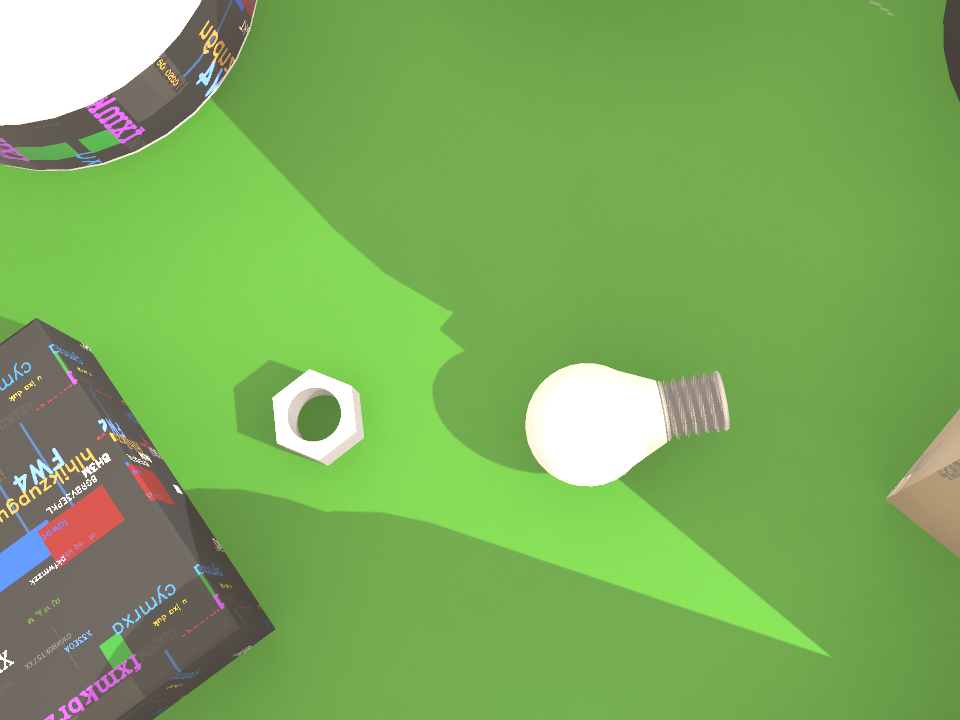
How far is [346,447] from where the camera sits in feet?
0.88

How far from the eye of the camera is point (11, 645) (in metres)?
0.24

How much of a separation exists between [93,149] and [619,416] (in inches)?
4.83

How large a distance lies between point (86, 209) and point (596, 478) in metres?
0.13

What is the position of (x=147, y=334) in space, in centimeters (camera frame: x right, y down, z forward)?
(-7.0, -0.5, 28.2)

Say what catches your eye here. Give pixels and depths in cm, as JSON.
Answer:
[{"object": "nut", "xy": [297, 399], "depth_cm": 26.9}]

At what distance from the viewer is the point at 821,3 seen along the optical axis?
11.08 inches

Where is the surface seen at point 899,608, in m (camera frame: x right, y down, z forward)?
(0.080, 0.047, 0.255)

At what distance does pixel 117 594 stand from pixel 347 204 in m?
0.09

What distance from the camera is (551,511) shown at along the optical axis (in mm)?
266

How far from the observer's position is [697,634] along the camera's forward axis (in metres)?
0.26

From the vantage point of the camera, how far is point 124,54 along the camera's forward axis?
258mm

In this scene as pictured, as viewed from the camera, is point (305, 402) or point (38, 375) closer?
point (38, 375)

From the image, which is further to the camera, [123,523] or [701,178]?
[701,178]

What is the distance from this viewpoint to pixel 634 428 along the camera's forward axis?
24.7cm

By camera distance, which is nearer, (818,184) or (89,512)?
(89,512)

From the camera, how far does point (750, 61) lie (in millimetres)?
280

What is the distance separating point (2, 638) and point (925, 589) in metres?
0.17
